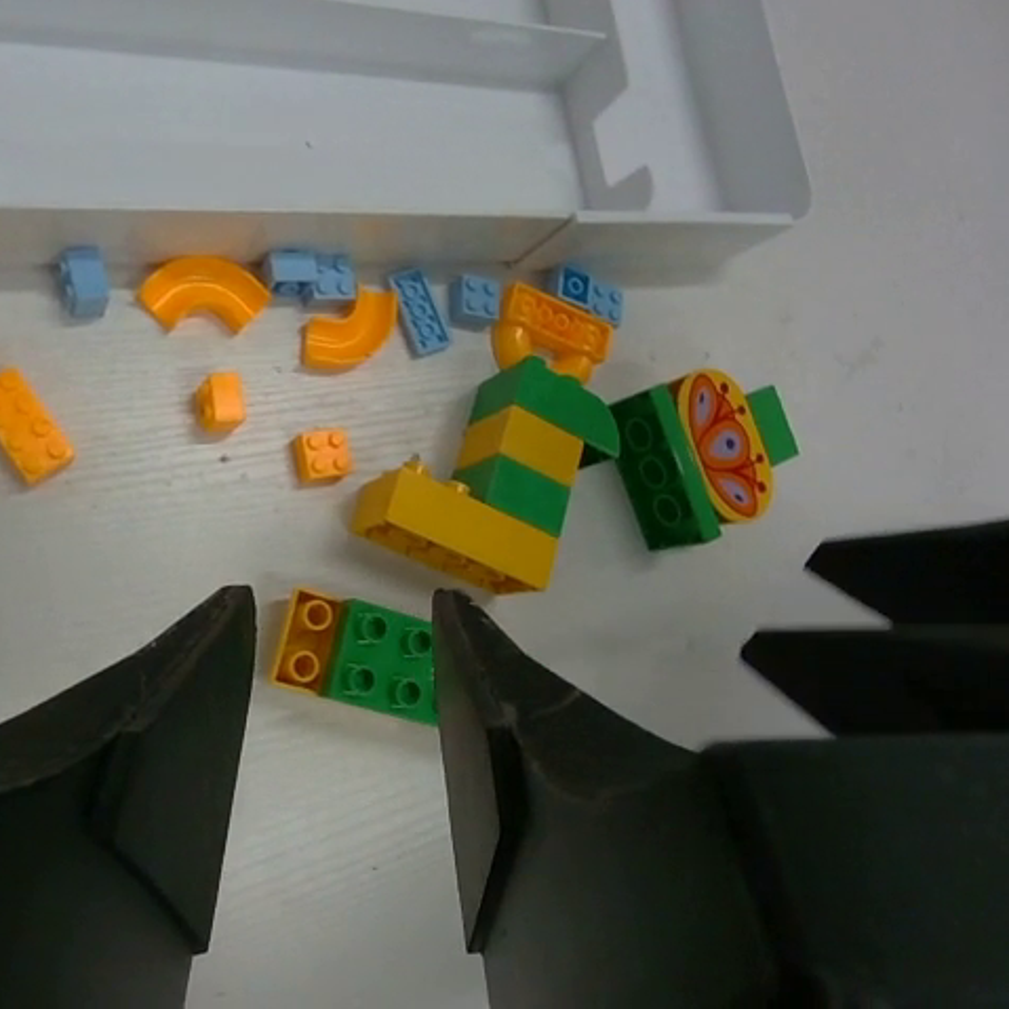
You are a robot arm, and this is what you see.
If the green brick @ (500, 481) were nudged slightly rightward in the image, would it get farther sideways from the green lego @ (664, 483)?
Answer: no
To list the green lego @ (664, 483) after the green brick @ (500, 481) when naming things across the image from one edge to the other, which edge, left or right, do you begin at?
Answer: left
